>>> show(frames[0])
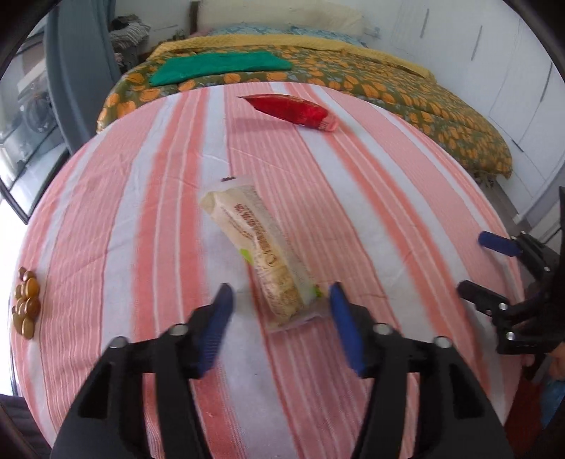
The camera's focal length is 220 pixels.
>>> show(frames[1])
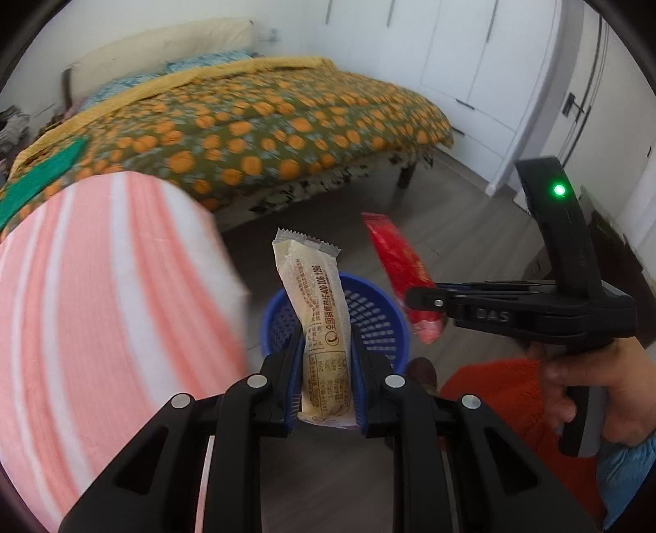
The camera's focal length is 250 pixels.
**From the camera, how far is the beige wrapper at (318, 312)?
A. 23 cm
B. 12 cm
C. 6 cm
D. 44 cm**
B.

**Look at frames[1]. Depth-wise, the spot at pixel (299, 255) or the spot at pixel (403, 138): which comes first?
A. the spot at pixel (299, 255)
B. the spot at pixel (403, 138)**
A.

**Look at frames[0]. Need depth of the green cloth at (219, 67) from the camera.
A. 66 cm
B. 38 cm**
B.

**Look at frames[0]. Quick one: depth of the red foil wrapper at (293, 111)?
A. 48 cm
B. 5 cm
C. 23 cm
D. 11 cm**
C.

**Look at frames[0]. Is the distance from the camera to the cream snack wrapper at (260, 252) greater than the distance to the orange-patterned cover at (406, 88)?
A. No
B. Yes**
A.

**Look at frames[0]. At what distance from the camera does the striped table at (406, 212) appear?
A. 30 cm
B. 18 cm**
B.

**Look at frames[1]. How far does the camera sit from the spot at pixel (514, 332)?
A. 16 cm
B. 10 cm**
B.

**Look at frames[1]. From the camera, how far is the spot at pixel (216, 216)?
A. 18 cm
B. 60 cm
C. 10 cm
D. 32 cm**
B.

